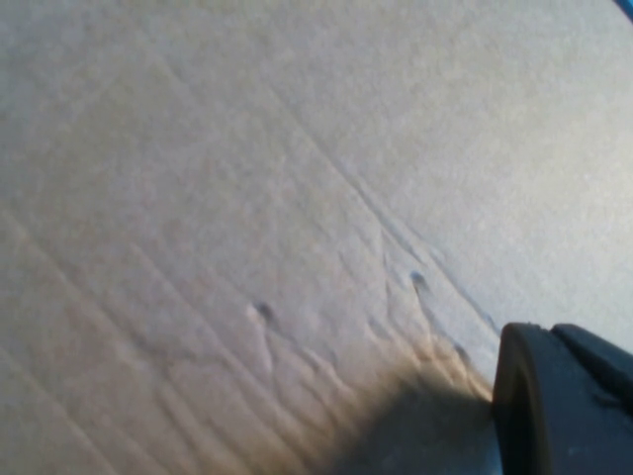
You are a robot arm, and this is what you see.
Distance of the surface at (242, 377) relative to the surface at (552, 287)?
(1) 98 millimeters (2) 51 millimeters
(1)
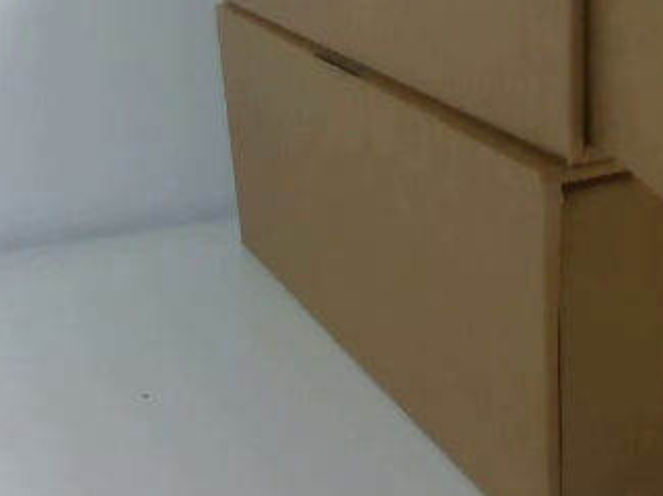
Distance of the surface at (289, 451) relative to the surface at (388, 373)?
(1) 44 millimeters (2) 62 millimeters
(2)
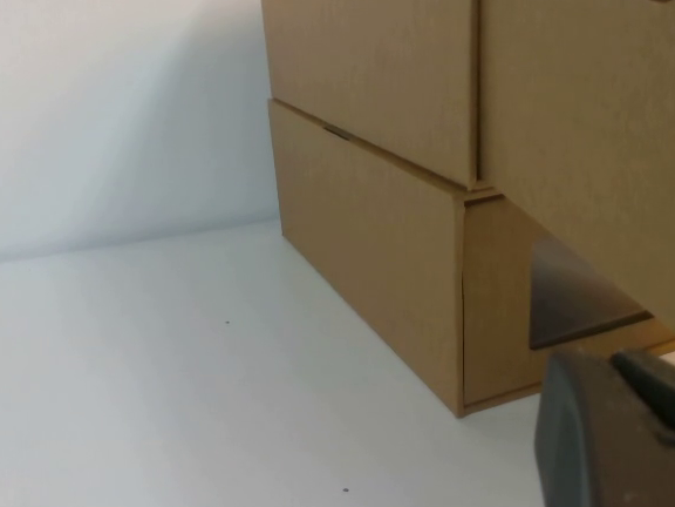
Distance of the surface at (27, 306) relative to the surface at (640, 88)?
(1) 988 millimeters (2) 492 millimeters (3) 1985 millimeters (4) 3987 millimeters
(2)
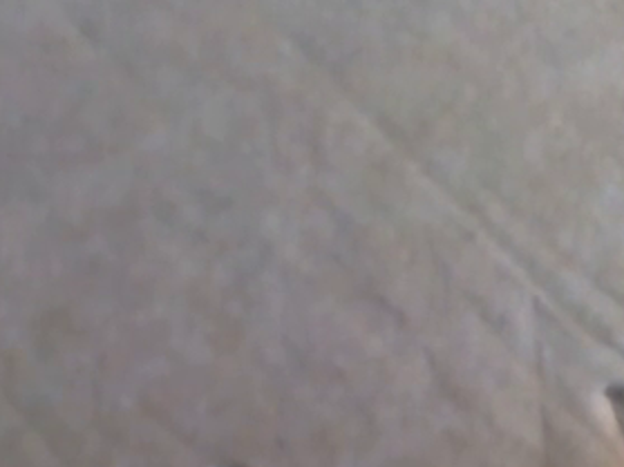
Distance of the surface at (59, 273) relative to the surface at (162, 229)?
10 millimeters
